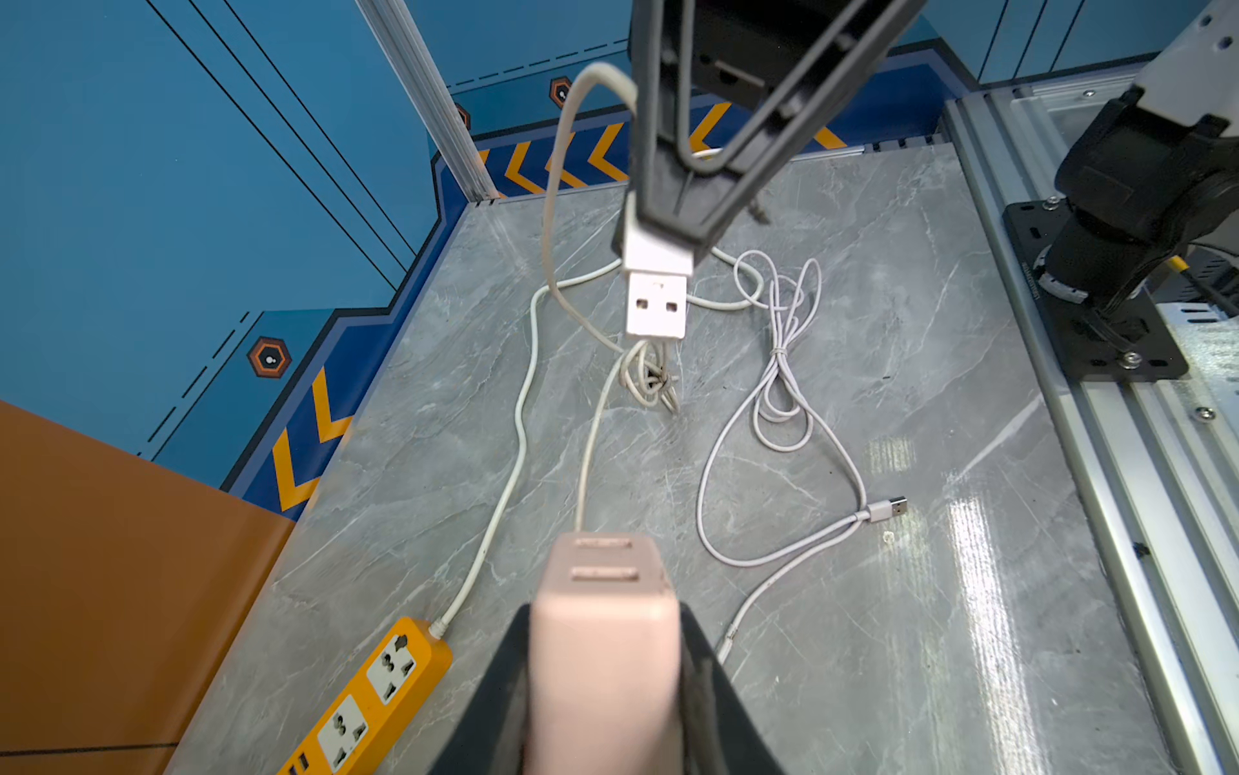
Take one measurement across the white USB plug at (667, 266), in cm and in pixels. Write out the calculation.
Physical span ≈ 1.4 cm
Edges: (622, 264), (692, 268)
Apparent span = √((692 − 622)² + (268 − 264)²) = 70 px
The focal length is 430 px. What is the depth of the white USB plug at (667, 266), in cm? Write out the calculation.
Distance = focal length × physical span ÷ apparent span = 430 × 1.4 ÷ 70 = 8.6 cm
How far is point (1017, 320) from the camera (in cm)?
40.2
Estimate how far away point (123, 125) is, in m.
0.381
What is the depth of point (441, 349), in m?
0.586
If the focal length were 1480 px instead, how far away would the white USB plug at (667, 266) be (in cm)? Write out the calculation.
Distance = focal length × physical span ÷ apparent span = 1480 × 1.4 ÷ 70 = 29.6 cm
